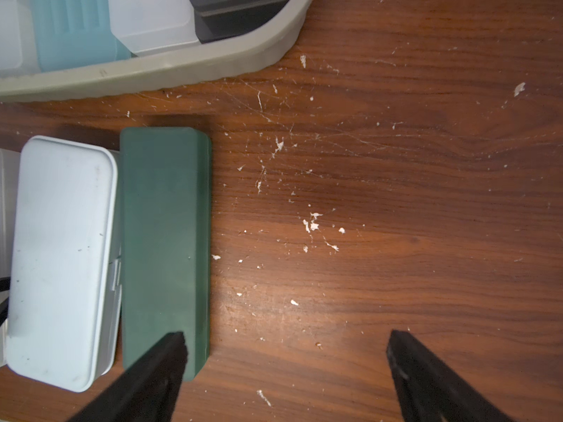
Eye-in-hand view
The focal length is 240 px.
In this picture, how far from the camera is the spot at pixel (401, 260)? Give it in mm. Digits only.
201
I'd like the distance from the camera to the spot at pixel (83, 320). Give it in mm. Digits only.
198
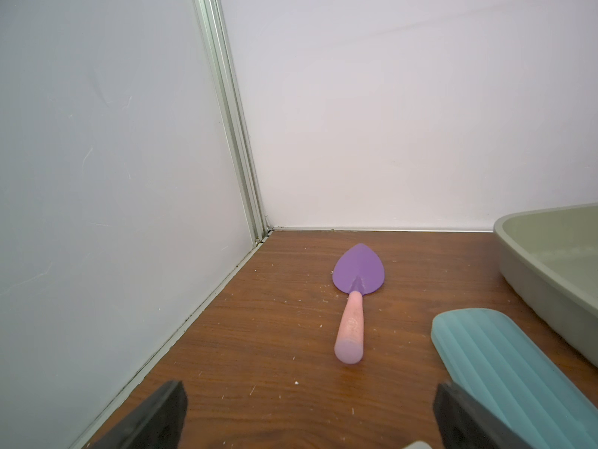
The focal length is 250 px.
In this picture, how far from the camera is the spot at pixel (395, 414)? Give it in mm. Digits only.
197
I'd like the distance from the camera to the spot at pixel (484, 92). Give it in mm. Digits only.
382
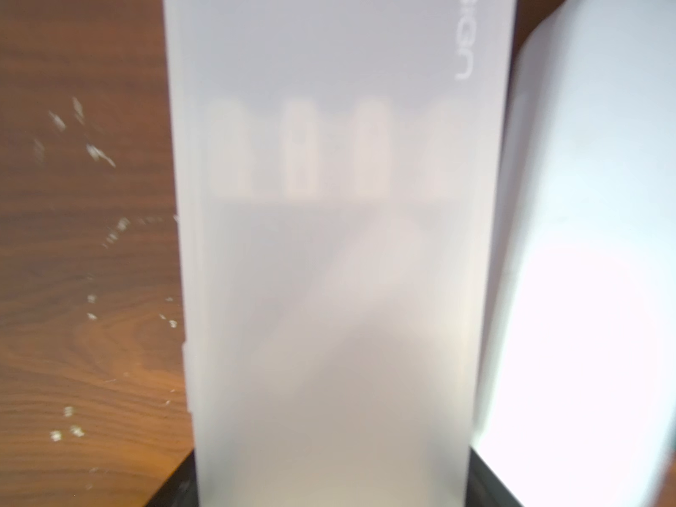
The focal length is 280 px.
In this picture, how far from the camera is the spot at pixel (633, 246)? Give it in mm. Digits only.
110
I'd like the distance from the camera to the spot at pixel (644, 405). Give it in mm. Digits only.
117
